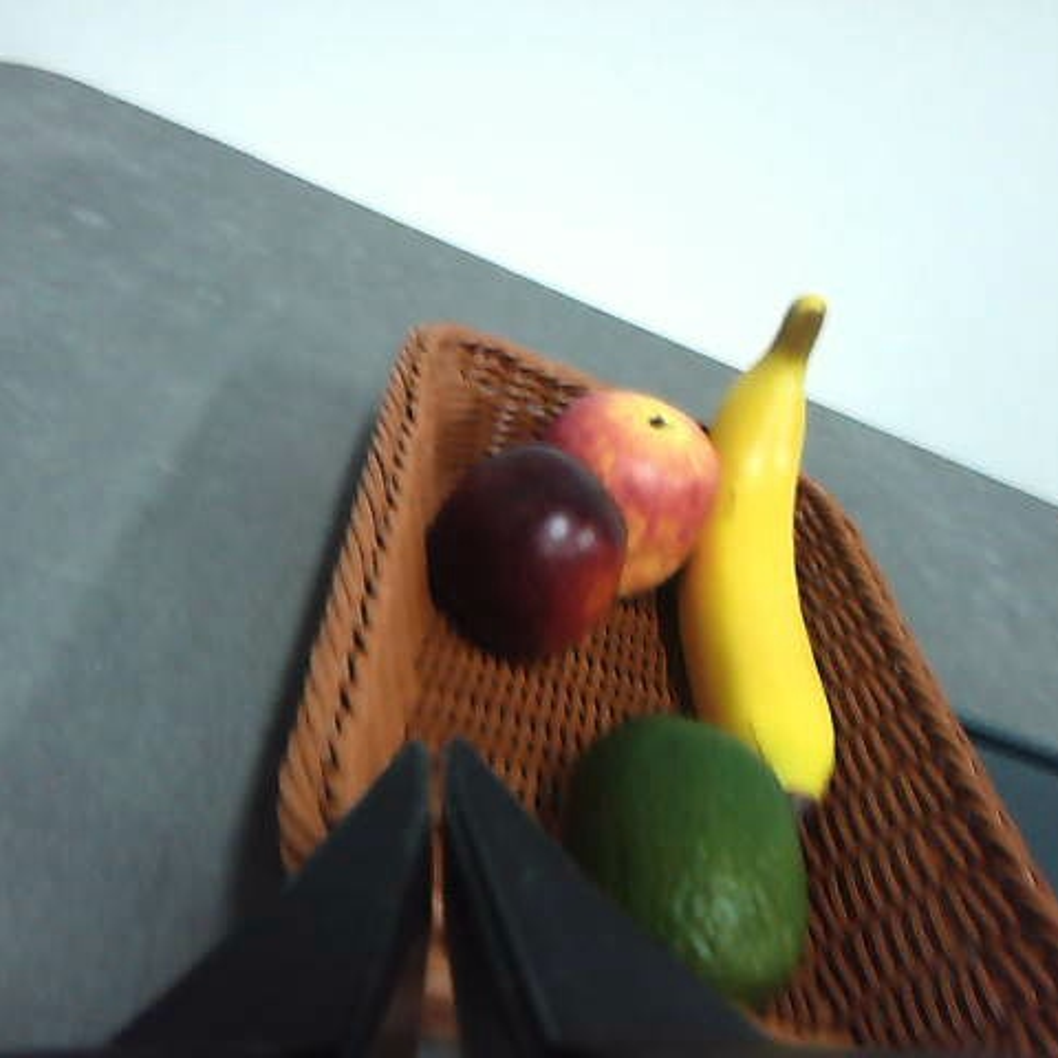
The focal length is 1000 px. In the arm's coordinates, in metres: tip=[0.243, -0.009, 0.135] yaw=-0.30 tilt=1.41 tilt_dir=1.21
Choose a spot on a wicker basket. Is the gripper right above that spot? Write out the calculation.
Wicker basket: at (358, 664)
Where the gripper would land: below the picture
Offset right in the picture ≈ 0.001 m
Offset up in the picture ≈ 0.083 m
Picture right, in the arm's axes = (cos(yaw), sin(yaw)) = (cos(-0.30), sin(-0.30)) = (0.955, -0.296)
Picture up, in the arm's axes = (-sin(yaw), cos(yaw)) = (0.296, 0.955)
Move = offset right * picture right + offset up * picture up = 0.001 * (0.955, -0.296) + 0.083 * (0.296, 0.955) = (0.026, 0.079) m
New position = tip + move = (0.243, -0.009) + (0.026, 0.079) = (0.269, 0.070) m
Length of the move = sqrt(0.026^2 + 0.079^2) = 0.083 m
Lined up (within 0.02 m)? 0.083 >= 0.02, so no
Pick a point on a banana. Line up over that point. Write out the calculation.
Banana: at (750, 583)
Where the gripper would land: below the picture
Offset right in the picture ≈ 0.139 m
Offset up in the picture ≈ 0.202 m
Picture right, in the arm's axes = (cos(yaw), sin(yaw)) = (cos(-0.30), sin(-0.30)) = (0.955, -0.296)
Picture up, in the arm's axes = (-sin(yaw), cos(yaw)) = (0.296, 0.955)
Move = offset right * picture right + offset up * picture up = 0.139 * (0.955, -0.296) + 0.202 * (0.296, 0.955) = (0.193, 0.152) m
New position = tip + move = (0.243, -0.009) + (0.193, 0.152) = (0.436, 0.143) m
Length of the move = sqrt(0.193^2 + 0.152^2) = 0.246 m
Lined up to begin with (within 0.02 m)? 0.246 >= 0.02, so no
